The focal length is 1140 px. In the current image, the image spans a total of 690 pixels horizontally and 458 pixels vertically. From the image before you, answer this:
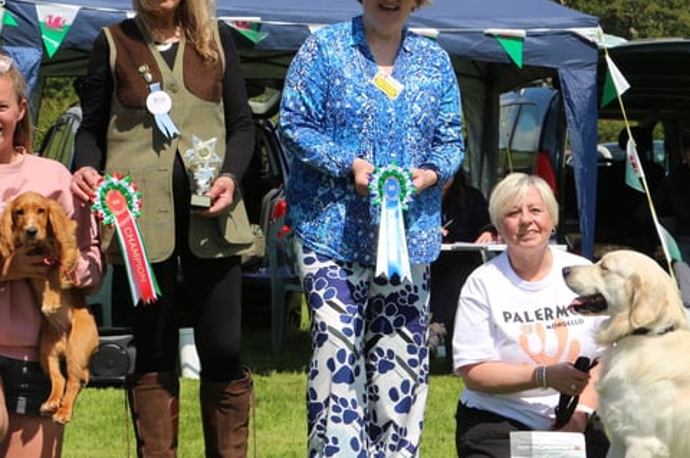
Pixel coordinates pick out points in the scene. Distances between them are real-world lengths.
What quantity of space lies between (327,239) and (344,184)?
0.19 meters

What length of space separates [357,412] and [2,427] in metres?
1.13

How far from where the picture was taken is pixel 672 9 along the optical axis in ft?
152

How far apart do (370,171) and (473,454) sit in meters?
1.08

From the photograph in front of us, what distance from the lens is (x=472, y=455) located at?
398 centimetres

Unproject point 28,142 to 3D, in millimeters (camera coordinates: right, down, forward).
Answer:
(-1026, -280, 3733)

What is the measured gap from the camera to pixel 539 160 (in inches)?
331

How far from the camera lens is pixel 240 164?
12.0 ft

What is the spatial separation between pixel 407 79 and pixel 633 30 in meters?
45.2

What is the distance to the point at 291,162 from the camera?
3950 mm

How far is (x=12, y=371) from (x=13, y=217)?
51 centimetres

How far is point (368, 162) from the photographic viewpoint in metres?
3.73

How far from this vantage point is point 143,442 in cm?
371

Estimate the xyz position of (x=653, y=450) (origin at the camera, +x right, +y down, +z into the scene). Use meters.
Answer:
(0.97, 0.70, 3.58)

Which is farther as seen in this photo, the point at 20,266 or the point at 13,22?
the point at 13,22

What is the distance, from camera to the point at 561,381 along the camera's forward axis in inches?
145

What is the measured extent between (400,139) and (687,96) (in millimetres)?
5309

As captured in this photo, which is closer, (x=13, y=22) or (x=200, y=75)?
(x=200, y=75)

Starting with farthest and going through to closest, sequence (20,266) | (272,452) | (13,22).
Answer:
(13,22), (272,452), (20,266)

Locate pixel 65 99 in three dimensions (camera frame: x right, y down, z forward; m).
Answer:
(-5.55, -2.57, 22.88)

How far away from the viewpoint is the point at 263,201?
8026 millimetres

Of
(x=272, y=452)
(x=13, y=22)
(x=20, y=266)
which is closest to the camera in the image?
(x=20, y=266)
